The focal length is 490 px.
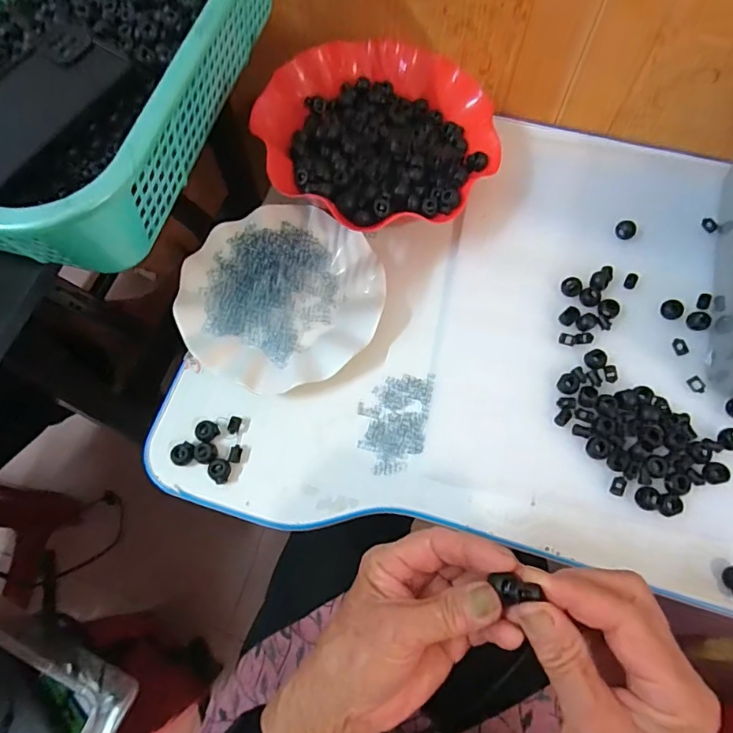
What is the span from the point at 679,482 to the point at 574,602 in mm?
199

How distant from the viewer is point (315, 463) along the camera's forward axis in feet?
1.333

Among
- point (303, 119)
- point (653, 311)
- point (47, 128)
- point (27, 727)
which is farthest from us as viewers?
point (27, 727)

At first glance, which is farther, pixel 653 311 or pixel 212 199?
pixel 212 199

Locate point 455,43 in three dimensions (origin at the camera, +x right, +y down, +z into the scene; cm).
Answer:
(9.1, -32.8, 50.1)

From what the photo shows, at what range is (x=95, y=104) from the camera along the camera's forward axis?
39.1 centimetres

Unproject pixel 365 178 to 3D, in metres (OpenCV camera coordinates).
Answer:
(-0.001, -0.166, 0.436)

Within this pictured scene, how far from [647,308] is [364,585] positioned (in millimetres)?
346

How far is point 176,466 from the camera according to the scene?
40.8cm

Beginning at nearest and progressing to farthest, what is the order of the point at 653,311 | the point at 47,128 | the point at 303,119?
the point at 47,128
the point at 653,311
the point at 303,119

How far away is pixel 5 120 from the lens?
36.9 centimetres

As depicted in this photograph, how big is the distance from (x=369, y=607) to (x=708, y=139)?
21.44 inches

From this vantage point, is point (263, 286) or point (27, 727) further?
point (27, 727)

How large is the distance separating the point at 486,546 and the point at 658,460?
8.04 inches

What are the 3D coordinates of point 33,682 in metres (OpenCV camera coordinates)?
(-0.409, 0.389, 0.606)

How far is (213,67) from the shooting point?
1.219 ft

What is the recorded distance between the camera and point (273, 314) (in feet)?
1.477

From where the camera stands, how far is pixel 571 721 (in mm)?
221

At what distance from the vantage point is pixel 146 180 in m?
0.318

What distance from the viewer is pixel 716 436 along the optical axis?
0.394 m

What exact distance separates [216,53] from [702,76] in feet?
1.428

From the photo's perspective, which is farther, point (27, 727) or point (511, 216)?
point (27, 727)

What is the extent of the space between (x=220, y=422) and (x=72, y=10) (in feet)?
1.275
